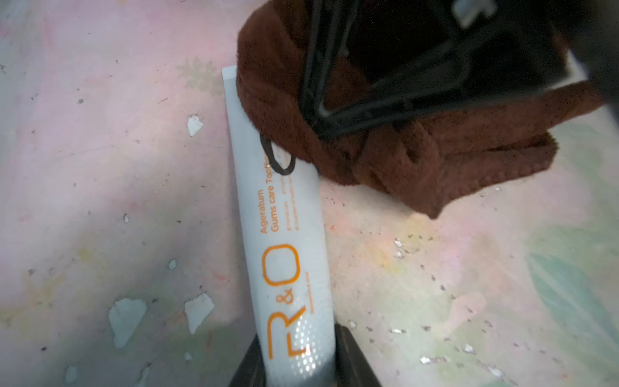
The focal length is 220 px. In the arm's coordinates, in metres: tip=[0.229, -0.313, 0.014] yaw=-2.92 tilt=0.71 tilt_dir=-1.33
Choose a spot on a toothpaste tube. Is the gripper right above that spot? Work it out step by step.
Toothpaste tube: at (284, 235)
Where the gripper would land: (304, 324)
Error right in the image ≈ -0.008 m
Error up in the image ≈ 0.035 m
Image right, in the arm's axes = (cos(yaw), sin(yaw)) = (cos(-2.92), sin(-2.92)) = (-0.976, -0.220)
Image up, in the arm's axes = (-sin(yaw), cos(yaw)) = (0.220, -0.976)
Move = error right * image right + error up * image up = -0.008 * (-0.976, -0.220) + 0.035 * (0.220, -0.976) = (0.016, -0.032) m
Goal = tip + move = (0.229, -0.313) + (0.016, -0.032) = (0.245, -0.345) m
Distance to move = sqrt(0.016^2 + (-0.032)^2) = 0.036 m
Lined up (within 0.02 m)? 0.036 >= 0.02, so no
